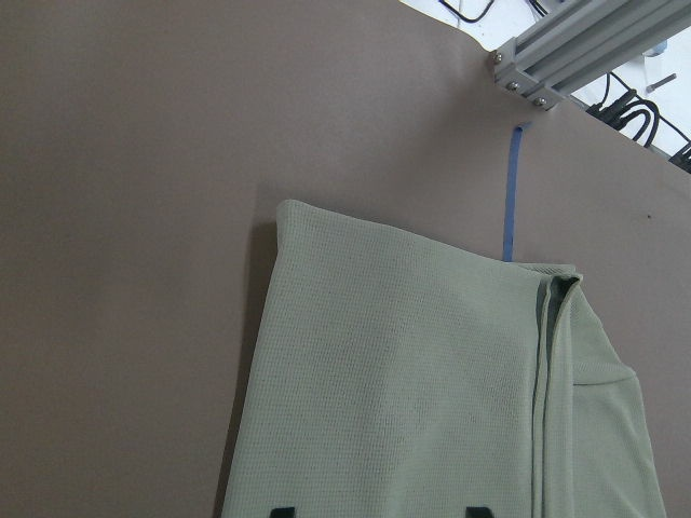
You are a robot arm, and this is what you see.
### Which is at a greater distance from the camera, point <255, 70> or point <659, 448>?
point <659, 448>

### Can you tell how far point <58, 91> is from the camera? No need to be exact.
around 26cm

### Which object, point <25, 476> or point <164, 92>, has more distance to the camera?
point <164, 92>

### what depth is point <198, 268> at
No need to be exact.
around 28cm

